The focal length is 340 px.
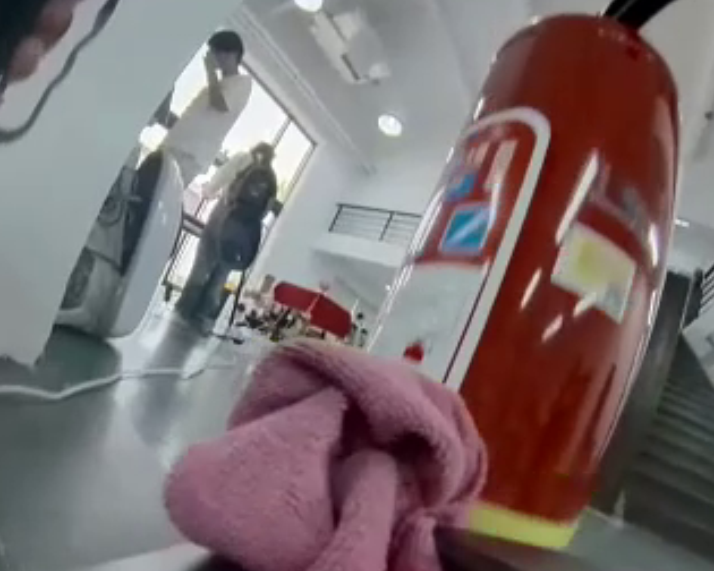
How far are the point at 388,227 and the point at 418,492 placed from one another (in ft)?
22.443

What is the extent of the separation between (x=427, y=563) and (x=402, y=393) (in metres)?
0.045

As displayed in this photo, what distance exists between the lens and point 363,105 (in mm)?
6362

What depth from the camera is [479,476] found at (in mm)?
88

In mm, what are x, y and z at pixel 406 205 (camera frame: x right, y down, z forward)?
(941, -1566, 6638)

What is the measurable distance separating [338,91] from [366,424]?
23.466ft

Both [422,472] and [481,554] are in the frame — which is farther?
[422,472]

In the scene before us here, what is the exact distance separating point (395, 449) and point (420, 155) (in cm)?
729.2

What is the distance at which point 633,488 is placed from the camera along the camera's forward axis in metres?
1.263

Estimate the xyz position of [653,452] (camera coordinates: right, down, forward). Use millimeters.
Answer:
(1851, 945, 1510)

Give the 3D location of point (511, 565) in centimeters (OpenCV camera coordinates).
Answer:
(3.6, 6.3, 5.7)

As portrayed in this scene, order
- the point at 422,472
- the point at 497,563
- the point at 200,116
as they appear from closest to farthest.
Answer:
1. the point at 497,563
2. the point at 422,472
3. the point at 200,116

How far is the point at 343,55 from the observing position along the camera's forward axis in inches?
212.46

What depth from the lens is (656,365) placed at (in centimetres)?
131.7

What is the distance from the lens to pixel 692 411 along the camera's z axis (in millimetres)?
1897

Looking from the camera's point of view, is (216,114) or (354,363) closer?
(354,363)

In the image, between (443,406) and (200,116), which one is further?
(200,116)

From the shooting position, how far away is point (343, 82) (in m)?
6.016

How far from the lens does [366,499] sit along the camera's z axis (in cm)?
7.3

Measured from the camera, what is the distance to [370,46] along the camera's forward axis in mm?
5164

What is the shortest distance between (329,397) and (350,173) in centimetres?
789.2

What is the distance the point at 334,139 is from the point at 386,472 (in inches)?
302.15

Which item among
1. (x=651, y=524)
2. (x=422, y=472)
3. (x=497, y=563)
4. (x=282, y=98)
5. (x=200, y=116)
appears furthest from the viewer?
(x=282, y=98)
